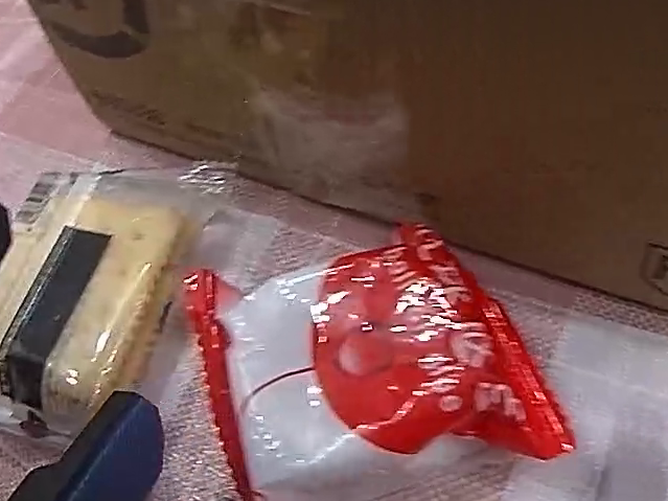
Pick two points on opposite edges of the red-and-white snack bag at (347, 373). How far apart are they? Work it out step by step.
Actual span ≈ 6.1 cm
Endpoints: (215, 420), (507, 317)
Span in the image = √((507 - 215)² + (420 - 317)²) = 310 px
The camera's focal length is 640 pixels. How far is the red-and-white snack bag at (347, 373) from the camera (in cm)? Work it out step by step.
Depth = focal length × actual span / span in the image = 640 × 6.1 / 310 = 12.6 cm
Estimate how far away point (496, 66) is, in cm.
10.3
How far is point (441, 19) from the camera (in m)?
0.10
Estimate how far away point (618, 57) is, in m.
0.09
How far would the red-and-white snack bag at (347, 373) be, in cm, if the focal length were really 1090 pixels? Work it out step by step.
Depth = focal length × actual span / span in the image = 1090 × 6.1 / 310 = 21.4 cm
